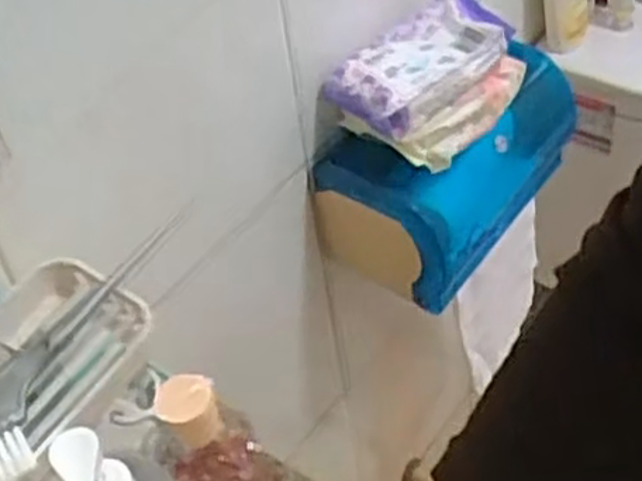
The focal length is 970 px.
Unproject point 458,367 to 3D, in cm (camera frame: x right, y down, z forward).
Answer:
(17.6, 16.2, 122.1)

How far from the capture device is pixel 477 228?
81.6 centimetres

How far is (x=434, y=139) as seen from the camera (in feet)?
2.374

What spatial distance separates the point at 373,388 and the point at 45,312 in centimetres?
69.4

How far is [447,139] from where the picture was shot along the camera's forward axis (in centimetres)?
72.9

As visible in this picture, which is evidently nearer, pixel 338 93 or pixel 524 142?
pixel 338 93

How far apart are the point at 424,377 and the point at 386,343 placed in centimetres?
8.9

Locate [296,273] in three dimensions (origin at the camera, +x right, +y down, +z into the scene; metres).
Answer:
(-0.023, 0.035, 1.039)

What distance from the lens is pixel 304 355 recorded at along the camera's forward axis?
1157 mm

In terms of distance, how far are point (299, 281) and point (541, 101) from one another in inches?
13.55

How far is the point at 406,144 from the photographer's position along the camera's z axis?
72.1 cm

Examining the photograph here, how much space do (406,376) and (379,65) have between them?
1.874 feet

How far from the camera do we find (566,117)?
881 millimetres

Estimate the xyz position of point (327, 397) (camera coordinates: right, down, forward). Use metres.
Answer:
(0.011, 0.194, 1.214)

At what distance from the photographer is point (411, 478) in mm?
1311

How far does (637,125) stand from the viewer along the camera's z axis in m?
0.984

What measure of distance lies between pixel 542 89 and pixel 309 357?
466 mm

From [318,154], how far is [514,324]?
38.1 cm

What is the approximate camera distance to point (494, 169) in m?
0.825
